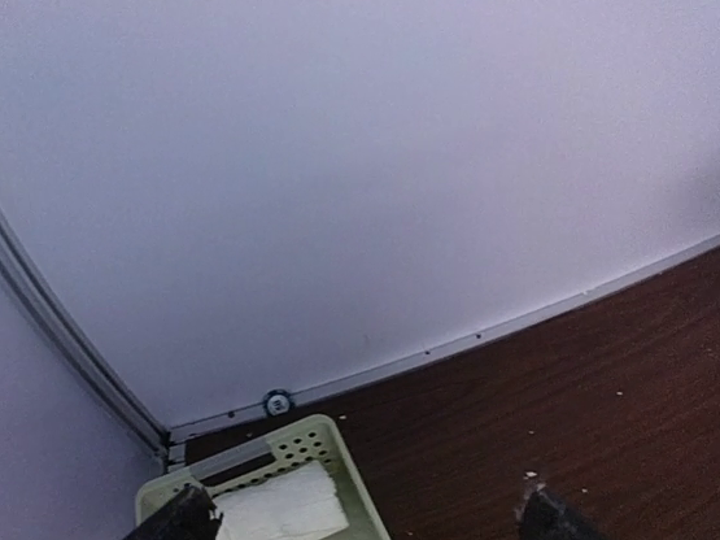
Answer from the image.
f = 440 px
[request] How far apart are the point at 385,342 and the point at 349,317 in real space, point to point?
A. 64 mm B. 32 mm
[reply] A.
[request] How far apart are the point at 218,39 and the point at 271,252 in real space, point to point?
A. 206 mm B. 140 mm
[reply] A.
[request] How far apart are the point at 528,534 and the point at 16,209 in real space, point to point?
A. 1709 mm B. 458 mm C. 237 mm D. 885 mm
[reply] B.
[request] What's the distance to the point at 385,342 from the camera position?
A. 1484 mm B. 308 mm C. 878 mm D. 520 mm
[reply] D.
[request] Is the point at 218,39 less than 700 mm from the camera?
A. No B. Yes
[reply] B.
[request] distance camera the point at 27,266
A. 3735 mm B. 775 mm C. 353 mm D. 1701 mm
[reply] C.
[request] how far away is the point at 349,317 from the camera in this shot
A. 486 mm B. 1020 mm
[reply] A.
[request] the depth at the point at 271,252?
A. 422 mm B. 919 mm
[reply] A.
